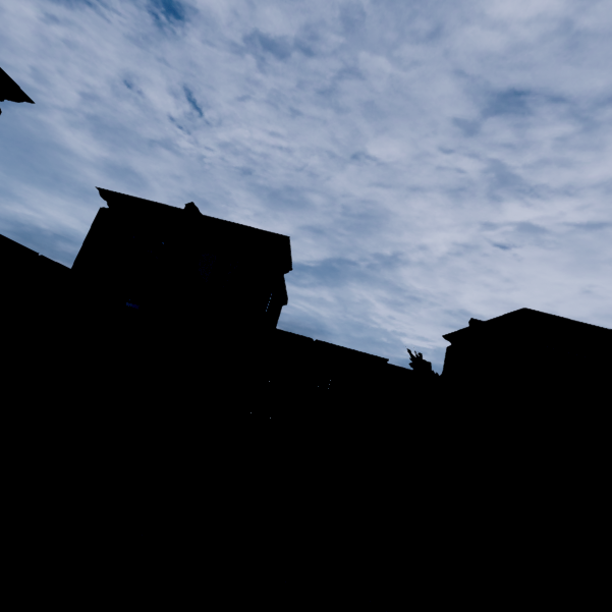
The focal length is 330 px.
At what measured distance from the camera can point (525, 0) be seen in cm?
7171

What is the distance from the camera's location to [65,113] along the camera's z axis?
76.6 meters

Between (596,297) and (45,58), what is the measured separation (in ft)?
455

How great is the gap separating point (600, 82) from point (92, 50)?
4560 inches

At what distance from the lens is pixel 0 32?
68.7m

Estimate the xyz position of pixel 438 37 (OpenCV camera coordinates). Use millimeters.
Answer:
(31724, -64751, 77680)

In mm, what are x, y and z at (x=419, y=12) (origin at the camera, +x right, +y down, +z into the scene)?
(26751, -69778, 76602)

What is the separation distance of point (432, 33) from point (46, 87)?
9175cm

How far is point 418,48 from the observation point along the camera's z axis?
79213 mm

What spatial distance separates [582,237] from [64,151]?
127 meters

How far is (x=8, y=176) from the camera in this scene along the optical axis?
74750mm

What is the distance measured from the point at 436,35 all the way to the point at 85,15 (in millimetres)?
81644

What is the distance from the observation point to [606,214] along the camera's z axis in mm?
76018

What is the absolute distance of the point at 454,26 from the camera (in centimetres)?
7632

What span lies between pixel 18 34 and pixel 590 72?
415 ft

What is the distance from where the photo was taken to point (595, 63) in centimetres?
7175

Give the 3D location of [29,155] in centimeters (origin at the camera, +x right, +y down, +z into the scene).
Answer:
(-6548, -3572, 7559)

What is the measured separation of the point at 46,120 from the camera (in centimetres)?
7557
